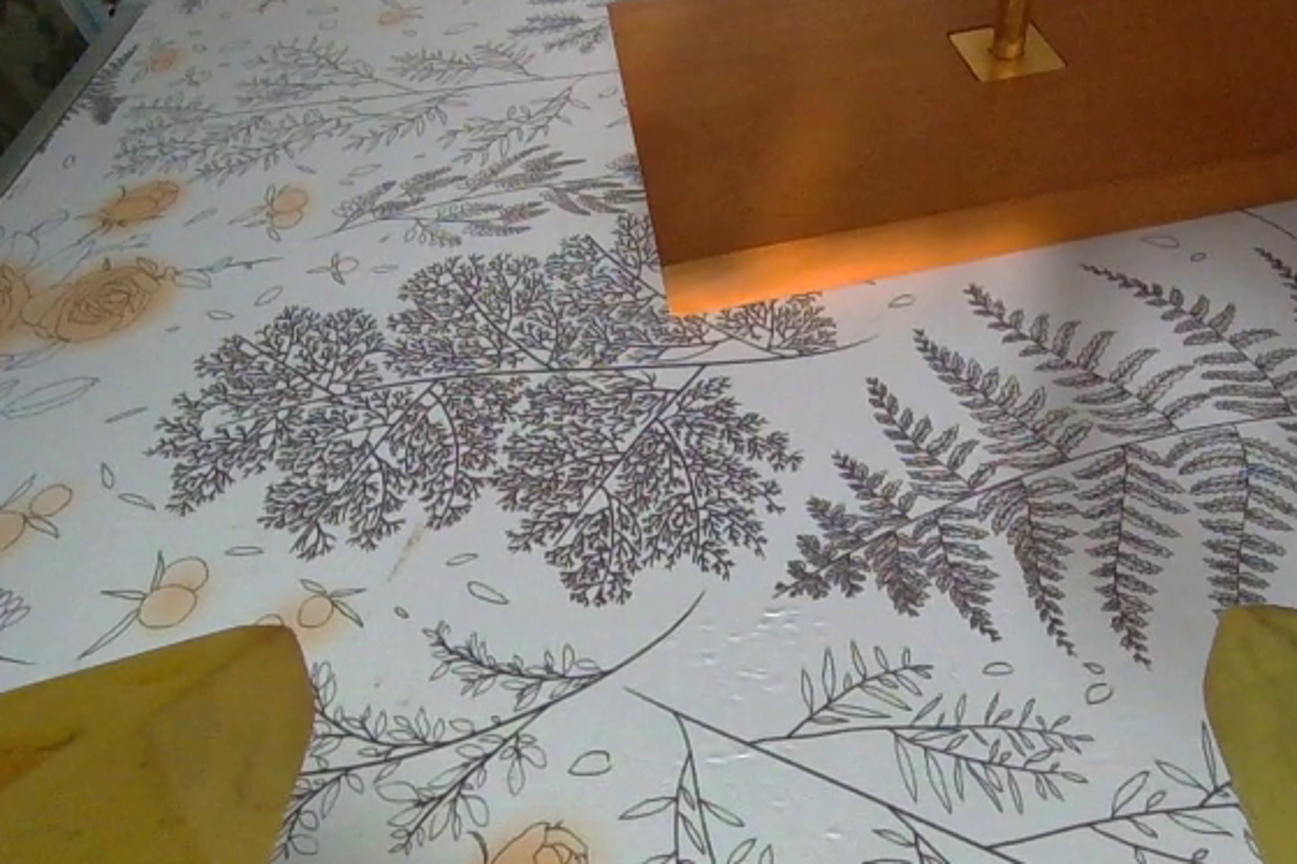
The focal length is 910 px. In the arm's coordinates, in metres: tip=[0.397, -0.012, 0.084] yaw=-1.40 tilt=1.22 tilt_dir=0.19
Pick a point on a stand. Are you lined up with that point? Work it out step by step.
Stand: at (1031, 123)
Going straight down, the gripper lands at: (779, 841)
Offset right in the image ≈ 0.072 m
Offset up in the image ≈ 0.157 m
Image right, in the arm's axes = (cos(yaw), sin(yaw)) = (cos(-1.40), sin(-1.40)) = (0.170, -0.985)
Image up, in the arm's axes = (-sin(yaw), cos(yaw)) = (0.985, 0.170)
Move = offset right · image right + offset up · image up = 0.072 · (0.170, -0.985) + 0.157 · (0.985, 0.170) = (0.167, -0.044) m
Target = tip + move = (0.397, -0.012) + (0.167, -0.044) = (0.564, -0.056) m
Distance to move = √(0.167² + (-0.044)²) = 0.173 m
Lined up (within 0.02 m)? 0.173 ≥ 0.02, so no
